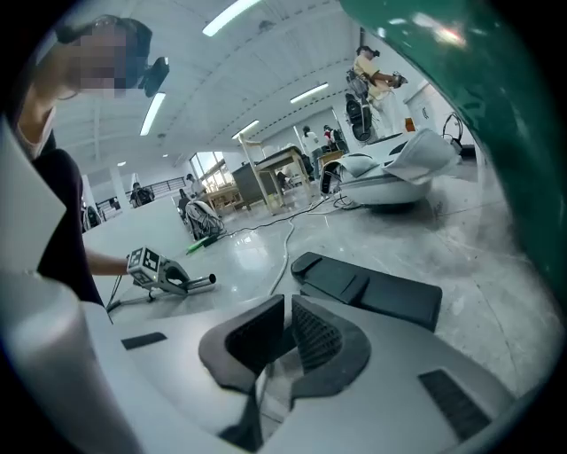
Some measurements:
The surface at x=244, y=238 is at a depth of 75.8cm.
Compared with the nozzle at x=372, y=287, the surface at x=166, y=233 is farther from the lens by 91.7cm.
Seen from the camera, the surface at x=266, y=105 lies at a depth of 339.7cm.
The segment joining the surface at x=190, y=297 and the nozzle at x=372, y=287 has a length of 47.7cm.
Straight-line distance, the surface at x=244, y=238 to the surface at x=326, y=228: 48.9cm.
